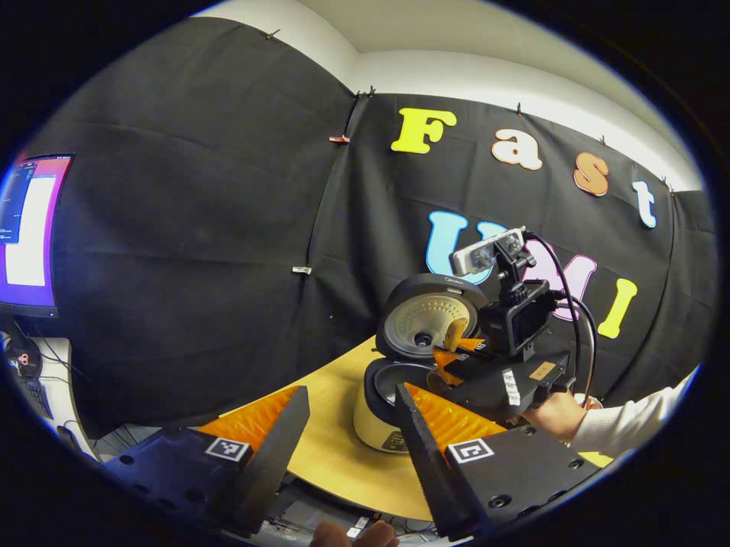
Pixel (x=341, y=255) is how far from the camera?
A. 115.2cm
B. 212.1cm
A
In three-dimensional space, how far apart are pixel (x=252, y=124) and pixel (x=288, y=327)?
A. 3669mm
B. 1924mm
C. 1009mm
C
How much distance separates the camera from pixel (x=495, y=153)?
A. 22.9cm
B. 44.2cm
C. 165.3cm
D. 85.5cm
D
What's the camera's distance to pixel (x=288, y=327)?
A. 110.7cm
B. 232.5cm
A
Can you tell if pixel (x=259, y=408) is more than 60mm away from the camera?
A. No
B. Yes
B
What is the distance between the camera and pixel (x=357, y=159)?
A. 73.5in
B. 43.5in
B
